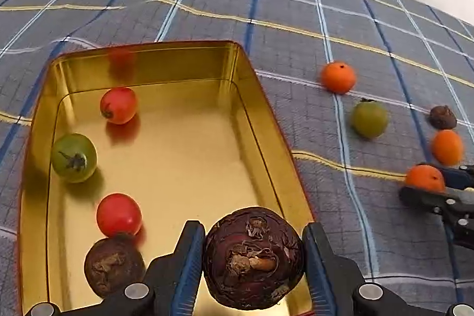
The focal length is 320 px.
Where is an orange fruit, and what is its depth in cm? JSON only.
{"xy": [338, 76], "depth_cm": 32.5}
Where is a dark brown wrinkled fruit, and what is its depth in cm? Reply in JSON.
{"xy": [254, 260], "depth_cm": 10.3}
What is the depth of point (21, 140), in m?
0.231
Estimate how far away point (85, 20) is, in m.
0.354
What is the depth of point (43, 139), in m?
0.207
